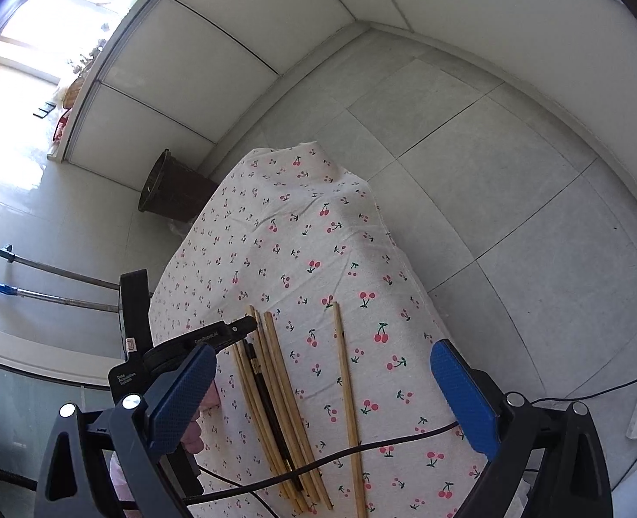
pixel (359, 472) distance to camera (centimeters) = 18.4
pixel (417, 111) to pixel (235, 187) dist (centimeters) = 49.1
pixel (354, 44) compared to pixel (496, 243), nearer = pixel (496, 243)
